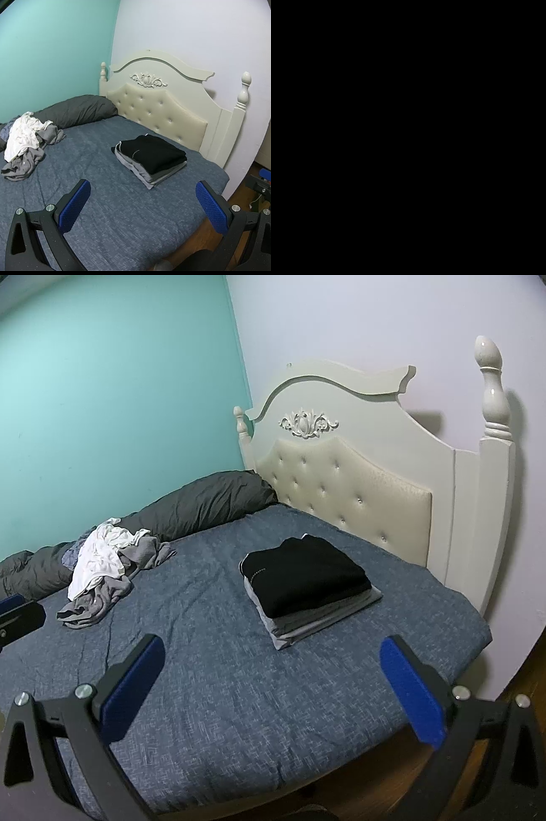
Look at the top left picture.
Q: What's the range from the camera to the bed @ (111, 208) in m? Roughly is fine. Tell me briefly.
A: The camera depth at the bed @ (111, 208) is 0.44 m.
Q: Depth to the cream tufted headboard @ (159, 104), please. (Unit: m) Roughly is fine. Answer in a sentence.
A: The distance from the camera to the cream tufted headboard @ (159, 104) comes out to 0.89 m.
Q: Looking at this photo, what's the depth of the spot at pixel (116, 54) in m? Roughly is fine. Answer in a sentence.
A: The distance from the camera to the spot at pixel (116, 54) comes out to 1.27 m.
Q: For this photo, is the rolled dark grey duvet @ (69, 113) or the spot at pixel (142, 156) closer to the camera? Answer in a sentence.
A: Looking at the rolled dark grey duvet @ (69, 113) and the spot at pixel (142, 156), the camera sits closer to the spot at pixel (142, 156).
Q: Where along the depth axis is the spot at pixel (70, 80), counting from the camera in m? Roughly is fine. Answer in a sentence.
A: The distance from the camera to the spot at pixel (70, 80) is 1.20 m.
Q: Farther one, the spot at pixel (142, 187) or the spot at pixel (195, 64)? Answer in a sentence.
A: As for the spot at pixel (142, 187) and the spot at pixel (195, 64), the farther away is the spot at pixel (195, 64).
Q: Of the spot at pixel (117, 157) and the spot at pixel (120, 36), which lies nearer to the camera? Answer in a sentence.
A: Comparing the spot at pixel (117, 157) with the spot at pixel (120, 36), the nearer to the camera is the spot at pixel (117, 157).
